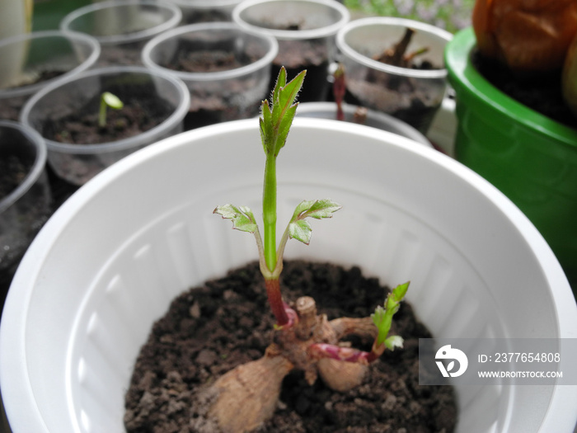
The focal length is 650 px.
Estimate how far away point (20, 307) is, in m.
0.184
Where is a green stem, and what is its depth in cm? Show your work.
Location: (269, 211)
Edges: (269, 154), (270, 270)
Apparent size = sqrt((270 - 269)**2 + (270 - 154)**2) = 116 px
True size ~ 3.3 cm
Distance from the camera = focal length * true size / apparent size = 650 * 3.3 / 116 = 18.5 cm
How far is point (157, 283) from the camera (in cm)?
25.2
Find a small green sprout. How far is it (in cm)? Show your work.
Location: (387, 317)
Edges: (379, 346), (397, 285)
Apparent size = sqrt((397 - 379)**2 + (346 - 285)**2) = 64 px
True size ~ 2.0 cm
Distance from the camera = focal length * true size / apparent size = 650 * 2.0 / 64 = 20.3 cm
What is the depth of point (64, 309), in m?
0.201
